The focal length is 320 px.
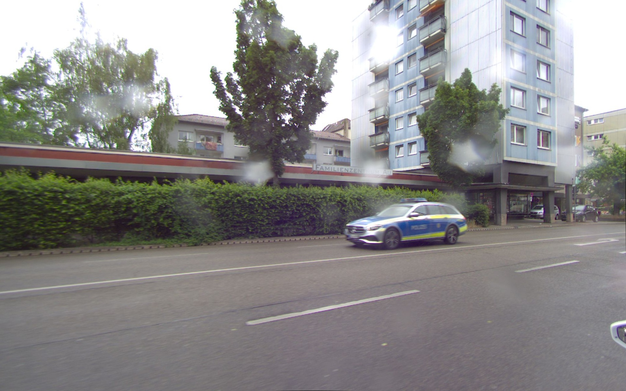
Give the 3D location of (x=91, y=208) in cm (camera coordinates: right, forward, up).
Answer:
(-767, 1097, -36)

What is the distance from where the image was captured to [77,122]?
1123 inches

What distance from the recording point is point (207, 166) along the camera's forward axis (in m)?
17.7

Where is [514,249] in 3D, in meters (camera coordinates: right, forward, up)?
(6.05, 9.76, -1.52)

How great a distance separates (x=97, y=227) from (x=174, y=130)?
35122 mm

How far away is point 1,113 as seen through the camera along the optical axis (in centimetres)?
2496

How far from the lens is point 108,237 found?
11779mm

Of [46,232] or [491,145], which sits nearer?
[46,232]

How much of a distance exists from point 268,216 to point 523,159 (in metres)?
21.6

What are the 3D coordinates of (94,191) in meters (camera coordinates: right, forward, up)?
(-7.57, 11.02, 0.21)

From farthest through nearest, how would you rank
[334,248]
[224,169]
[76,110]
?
[76,110] → [224,169] → [334,248]

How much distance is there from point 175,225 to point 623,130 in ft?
259

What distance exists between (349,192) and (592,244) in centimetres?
963

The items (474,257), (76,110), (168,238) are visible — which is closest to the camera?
(474,257)

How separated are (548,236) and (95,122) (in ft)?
108

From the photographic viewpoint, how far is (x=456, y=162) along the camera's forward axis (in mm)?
23015

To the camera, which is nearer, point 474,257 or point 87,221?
point 474,257

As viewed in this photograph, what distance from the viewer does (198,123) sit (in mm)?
44844

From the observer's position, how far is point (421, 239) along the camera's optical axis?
41.3 ft

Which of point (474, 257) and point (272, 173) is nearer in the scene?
point (474, 257)

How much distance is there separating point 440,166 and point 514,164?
20.9 ft

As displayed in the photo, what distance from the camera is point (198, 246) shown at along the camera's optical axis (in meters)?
11.2

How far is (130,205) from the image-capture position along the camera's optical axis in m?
11.6
